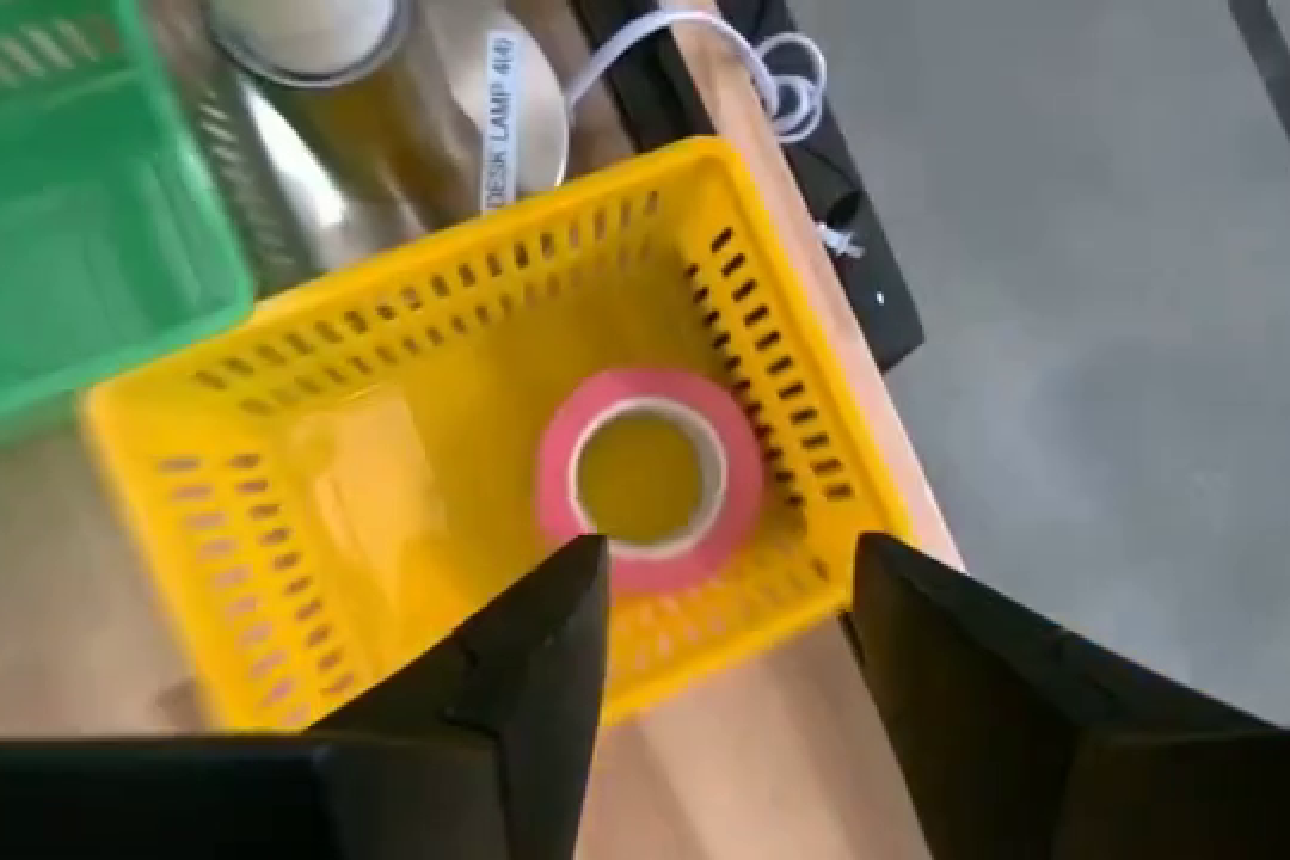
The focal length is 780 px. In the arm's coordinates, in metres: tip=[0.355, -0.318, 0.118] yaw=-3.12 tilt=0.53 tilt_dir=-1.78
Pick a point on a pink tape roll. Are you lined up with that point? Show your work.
Pink tape roll: pixel (667, 564)
Where the gripper would land: (665, 557)
Error right in the image: about 0.001 m
Error up in the image: about -0.002 m
Image right, in the arm's axes = (cos(yaw), sin(yaw)) = (cos(-3.12), sin(-3.12)) = (-1.000, -0.022)
Image up, in the arm's axes = (-sin(yaw), cos(yaw)) = (0.022, -1.000)
Move = error right * image right + error up * image up = 0.001 * (-1.000, -0.022) + (-0.002) * (0.022, -1.000) = (-0.001, 0.002) m
Goal = tip + move = (0.355, -0.318) + (-0.001, 0.002) = (0.354, -0.316) m
Length of the move = sqrt((-0.001)^2 + 0.002^2) = 0.002 m
Lined up (within 0.02 m)? 0.002 < 0.02, so yes
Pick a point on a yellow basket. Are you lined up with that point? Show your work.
Yellow basket: pixel (316, 445)
Where the gripper would land: (665, 557)
Error right in the image: about -0.093 m
Error up in the image: about 0.029 m
Image right, in the arm's axes = (cos(yaw), sin(yaw)) = (cos(-3.12), sin(-3.12)) = (-1.000, -0.022)
Image up, in the arm's axes = (-sin(yaw), cos(yaw)) = (0.022, -1.000)
Move = error right * image right + error up * image up = -0.093 * (-1.000, -0.022) + 0.029 * (0.022, -1.000) = (0.094, -0.027) m
Goal = tip + move = (0.355, -0.318) + (0.094, -0.027) = (0.449, -0.345) m
Length of the move = sqrt(0.094^2 + (-0.027)^2) = 0.098 m
Lined up (within 0.02 m)? 0.098 >= 0.02, so no
